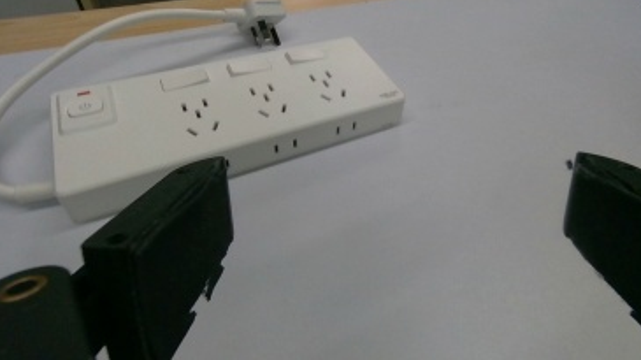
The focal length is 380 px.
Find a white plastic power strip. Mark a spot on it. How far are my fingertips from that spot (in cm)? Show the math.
Where the fingertips would meet: pixel (393, 171), depth: about 11.2 cm
White plastic power strip: pixel (255, 109), depth: about 24.5 cm
Ahead = object depth - fingertip depth = 24.5 - 11.2 = 13.3 cm
Right of the fingertips: about -7.6 cm
Down from the fingertips: about -3.2 cm
Distance = sqrt(ahead^2 + right^2 + down^2) = sqrt(13.3^2 + (-7.6)^2 + (-3.2)^2) = 15.6 cm
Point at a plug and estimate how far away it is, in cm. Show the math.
Pixel: (264, 7)
Opposite edges: (237, 21), (278, 21)
Size in the image = 278 - 237 = 41 px
Physical size: about 3.6 cm
Depth = focal length * physical size / size in the image = 380 * 3.6 / 41 = 33.4 cm
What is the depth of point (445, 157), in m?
0.272
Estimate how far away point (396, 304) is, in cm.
19.5
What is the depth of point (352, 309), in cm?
19.1
